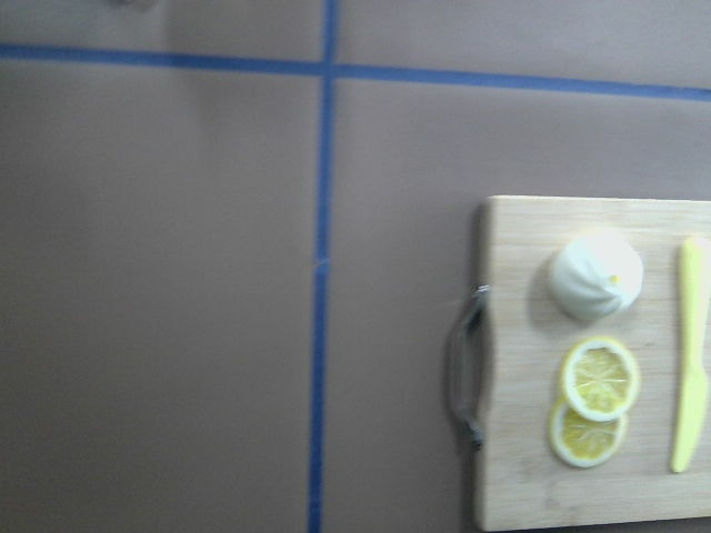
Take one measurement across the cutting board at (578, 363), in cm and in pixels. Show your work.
Actual size ≈ 14.6 cm
Opposite edges: (484, 363), (677, 363)
Size in the image = 677 - 484 = 193 px
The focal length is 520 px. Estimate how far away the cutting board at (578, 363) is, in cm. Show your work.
Depth = focal length · actual size / size in the image = 520 · 14.6 / 193 = 39.3 cm
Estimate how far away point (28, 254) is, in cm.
33.5
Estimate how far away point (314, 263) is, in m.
0.360
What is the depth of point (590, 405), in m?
0.362
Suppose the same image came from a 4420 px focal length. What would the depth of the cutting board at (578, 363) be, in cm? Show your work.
Depth = focal length · actual size / size in the image = 4420 · 14.6 / 193 = 334.4 cm
